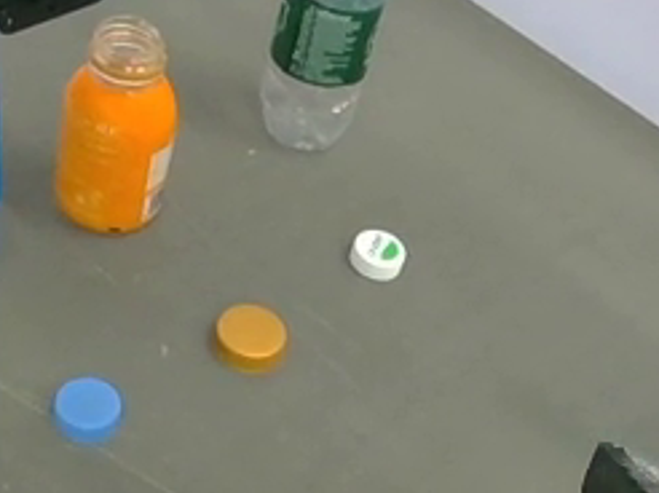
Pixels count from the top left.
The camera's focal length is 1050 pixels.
**To reach the short orange bottle at column 119, row 105 from the image centre, should the gripper move away from or towards the image's right edge?**
away from

**Which way should the camera pan to bring the short orange bottle at column 119, row 105 to the centre of the view, left or right?**
left

